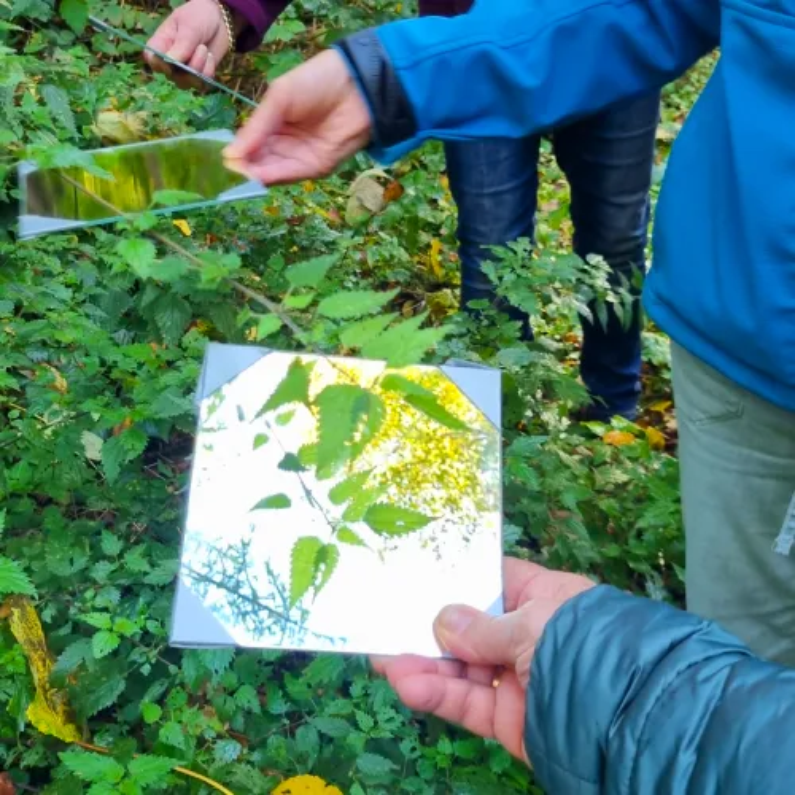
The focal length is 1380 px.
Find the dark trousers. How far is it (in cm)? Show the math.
Position in the image: (595, 221)
Endpoints: (538, 139), (630, 415)
Span in the image = √((630 - 538)² + (415 - 139)²) = 291 px
Actual span ≈ 60.0 cm
Distance from the camera = focal length · actual span / span in the image = 1380 · 60.0 / 291 = 284.5 cm
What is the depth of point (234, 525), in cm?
199.7
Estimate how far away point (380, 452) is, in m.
2.067
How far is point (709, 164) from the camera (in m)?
1.942
